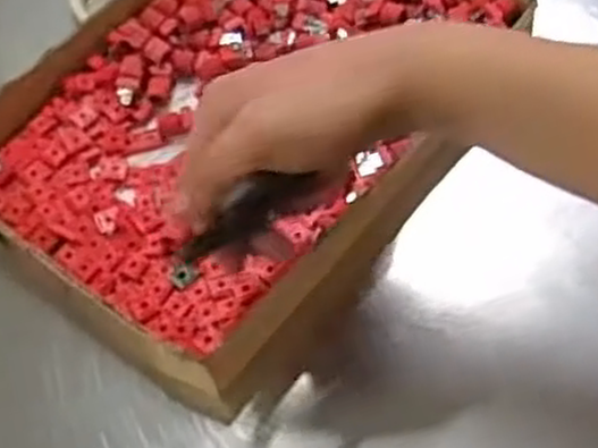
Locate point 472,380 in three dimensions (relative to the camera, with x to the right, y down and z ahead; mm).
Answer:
(93, 84, 480)

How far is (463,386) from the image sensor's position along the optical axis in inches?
18.82

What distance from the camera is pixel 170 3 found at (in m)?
0.602

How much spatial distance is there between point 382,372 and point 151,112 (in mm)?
224

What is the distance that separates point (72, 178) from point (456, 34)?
0.928 ft

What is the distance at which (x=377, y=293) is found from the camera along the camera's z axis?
49.7cm

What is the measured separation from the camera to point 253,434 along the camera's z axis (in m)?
0.468

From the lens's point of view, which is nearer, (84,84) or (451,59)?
(451,59)

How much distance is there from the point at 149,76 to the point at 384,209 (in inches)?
7.28

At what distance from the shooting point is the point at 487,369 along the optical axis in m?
0.484

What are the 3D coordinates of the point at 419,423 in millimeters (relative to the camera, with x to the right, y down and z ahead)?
(63, 103, 470)

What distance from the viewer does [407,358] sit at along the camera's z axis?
19.04 inches

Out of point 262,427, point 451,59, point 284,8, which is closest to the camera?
point 451,59

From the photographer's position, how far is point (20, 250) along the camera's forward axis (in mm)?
520

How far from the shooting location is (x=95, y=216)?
54.3cm

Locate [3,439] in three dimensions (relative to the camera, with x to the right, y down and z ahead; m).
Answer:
(-0.150, 0.110, 0.490)

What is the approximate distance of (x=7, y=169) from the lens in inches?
22.35

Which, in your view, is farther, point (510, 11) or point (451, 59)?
point (510, 11)

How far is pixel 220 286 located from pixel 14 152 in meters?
0.169

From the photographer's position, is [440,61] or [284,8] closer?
[440,61]

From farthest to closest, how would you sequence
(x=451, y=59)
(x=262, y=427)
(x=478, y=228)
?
(x=478, y=228), (x=262, y=427), (x=451, y=59)

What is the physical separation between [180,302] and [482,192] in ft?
0.607

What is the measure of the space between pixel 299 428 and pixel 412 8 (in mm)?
276
